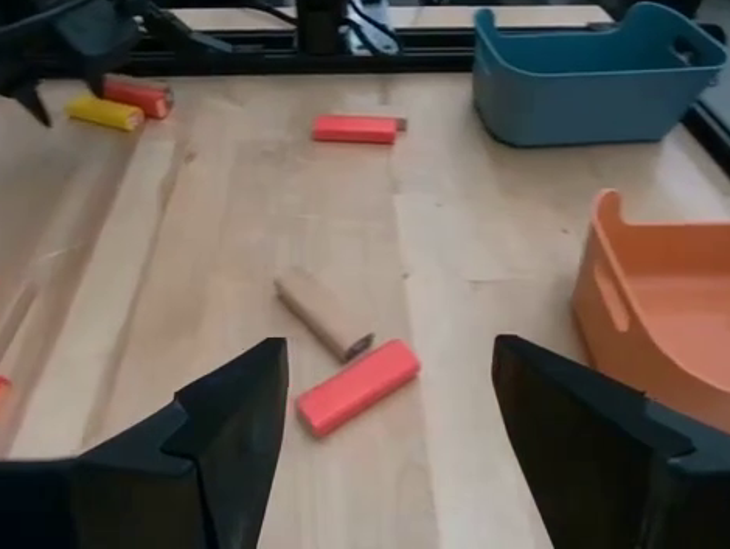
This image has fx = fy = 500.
### Can you tell me how I should move the hand, sideways, vertically and forward or back, to get to the red block @ (x=331, y=403)?
[A] 1.9cm to the left, 11.2cm up, 14.2cm forward
[B] 1.9cm to the left, 11.2cm down, 14.2cm forward
B

### Is the orange bin @ (x=707, y=299) beyond where the jaws end up after a 10cm advance along their pointing direction?
[A] Yes
[B] No
A

### What is the lateral distance, with direction, from the gripper tips to the orange bin @ (x=707, y=299)?
[A] 23.8cm to the right
[B] 23.8cm to the left
A

